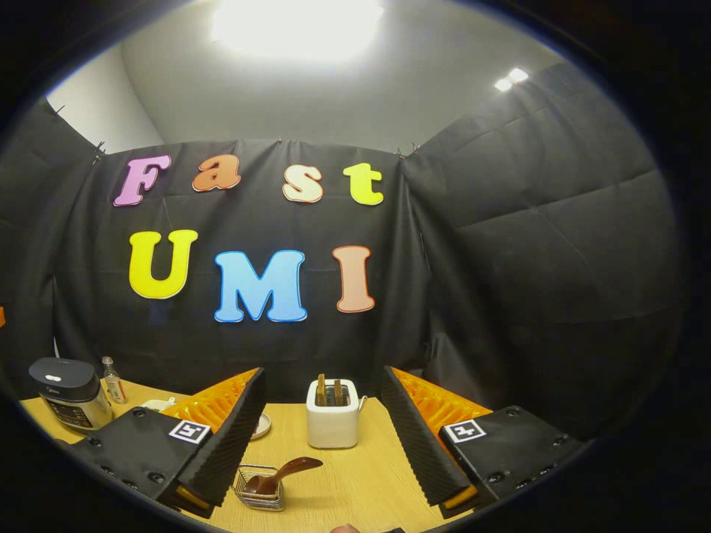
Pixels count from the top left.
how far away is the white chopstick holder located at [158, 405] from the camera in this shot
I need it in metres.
Approximately 0.446 metres.
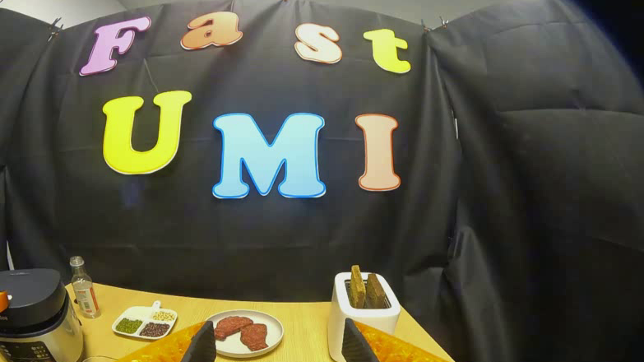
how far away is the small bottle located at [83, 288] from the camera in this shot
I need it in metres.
Approximately 0.412 metres.
